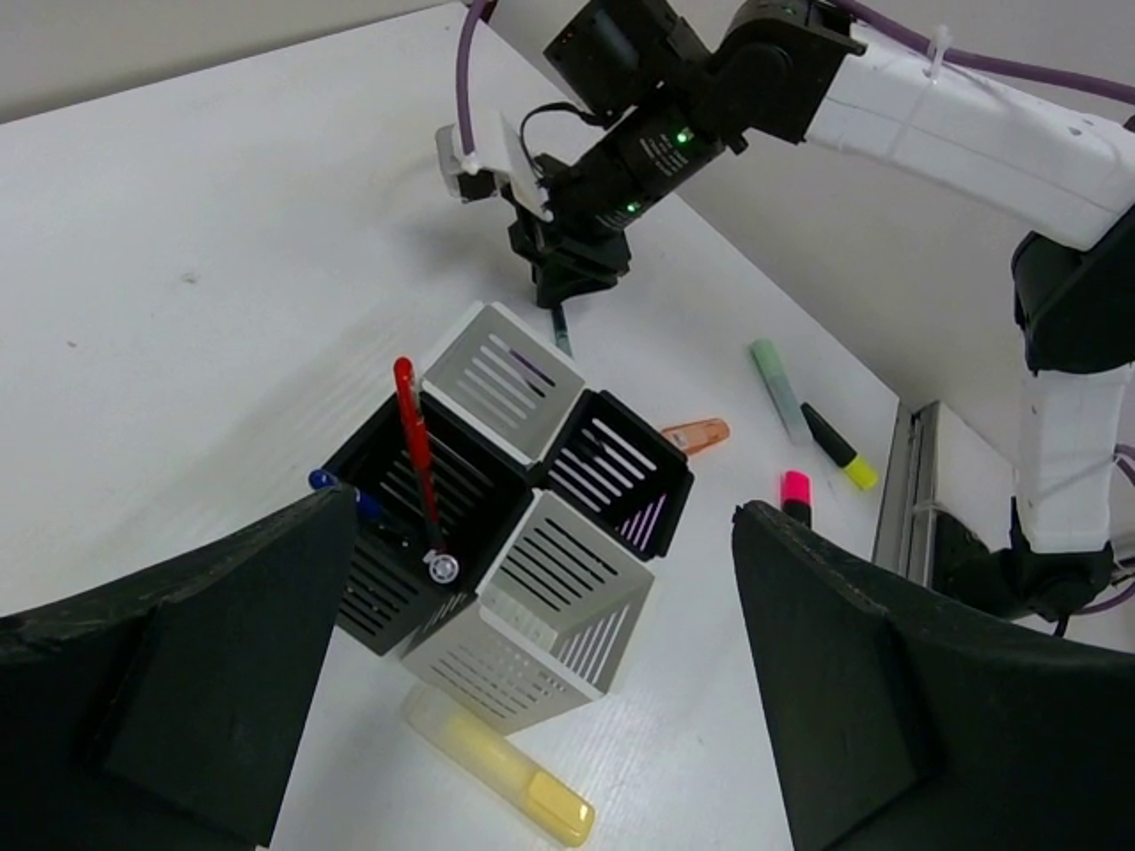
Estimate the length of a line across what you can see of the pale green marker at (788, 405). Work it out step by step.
True size ≈ 11.5 cm
Edges: (759, 341), (806, 444)
Size in pixels = √((806 − 759)² + (444 − 341)²) = 113 px
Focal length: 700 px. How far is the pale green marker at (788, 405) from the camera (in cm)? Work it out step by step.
Distance from the camera = focal length × true size ÷ size in pixels = 700 × 11.5 ÷ 113 = 71.2 cm
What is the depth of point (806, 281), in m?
0.87
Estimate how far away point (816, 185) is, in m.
0.80
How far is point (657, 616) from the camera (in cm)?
48.8
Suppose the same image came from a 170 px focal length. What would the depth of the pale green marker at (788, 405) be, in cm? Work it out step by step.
Distance from the camera = focal length × true size ÷ size in pixels = 170 × 11.5 ÷ 113 = 17.3 cm
